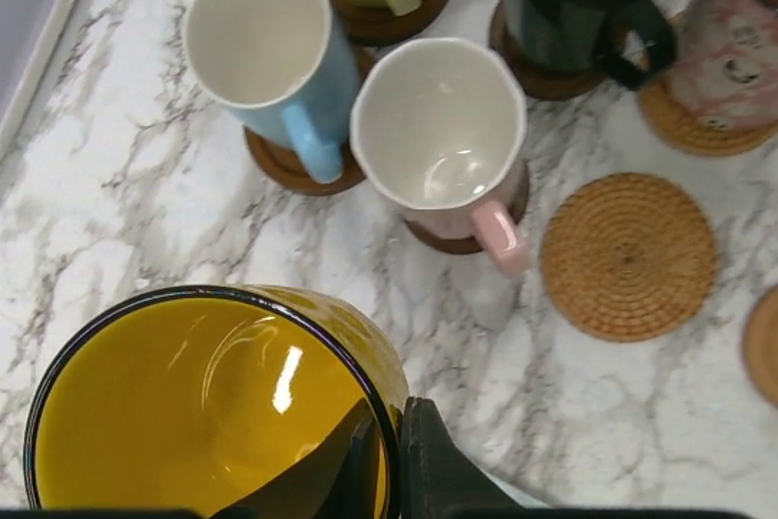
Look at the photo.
> How wide is the woven coaster at [629, 250], for grasping purposes?
1: 105 mm
2: 51 mm
3: 24 mm
4: 12 mm
1
> What's the z-distance of the woven coaster at [629, 250] from the camera?
1: 97 mm
2: 355 mm
3: 186 mm
4: 678 mm
2
> Who's farther from the camera here, the yellow cup at [192, 393] or the dark coaster at [374, 27]?
1: the dark coaster
2: the yellow cup
1
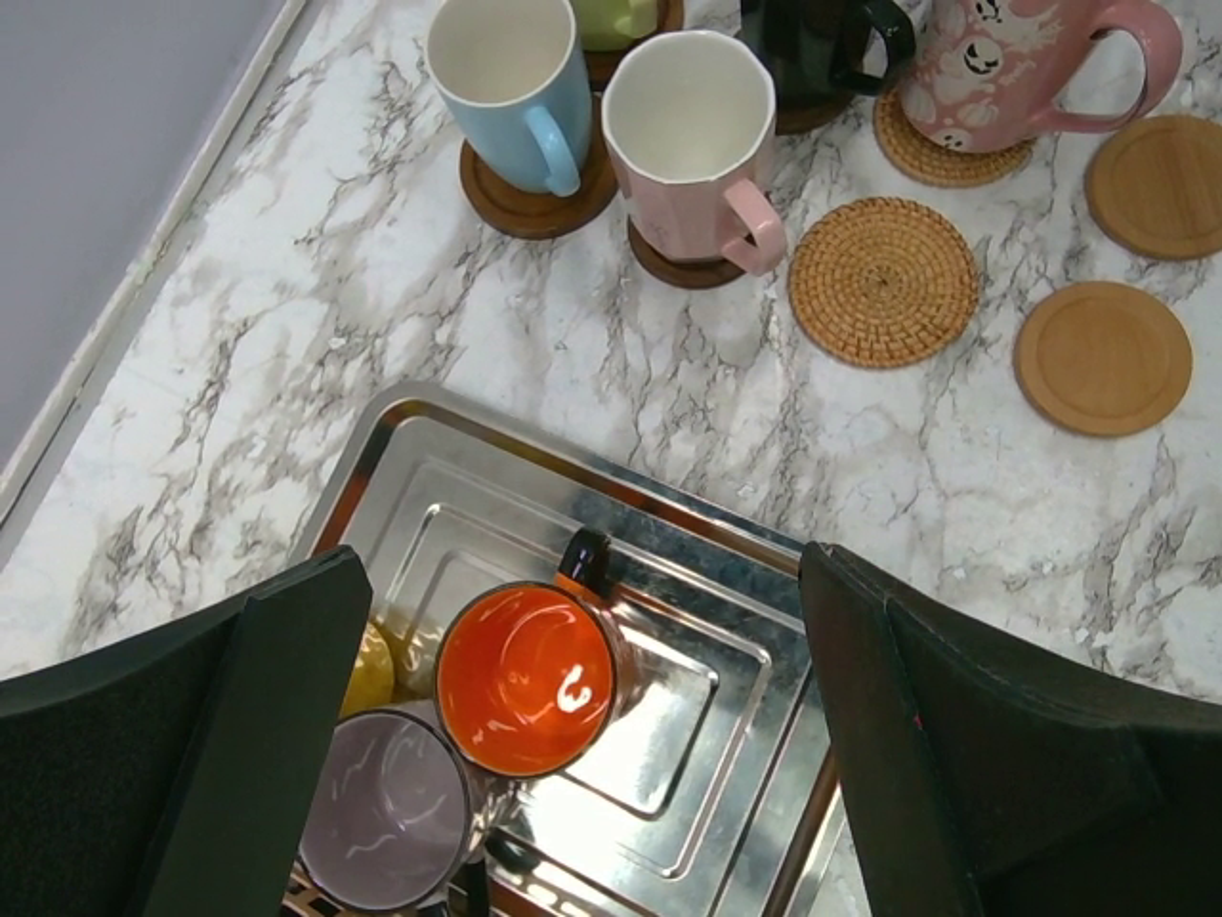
> What's the z-distance of the plain tan coaster at [1104, 352] from the camera?
1: 600 mm
2: 412 mm
2
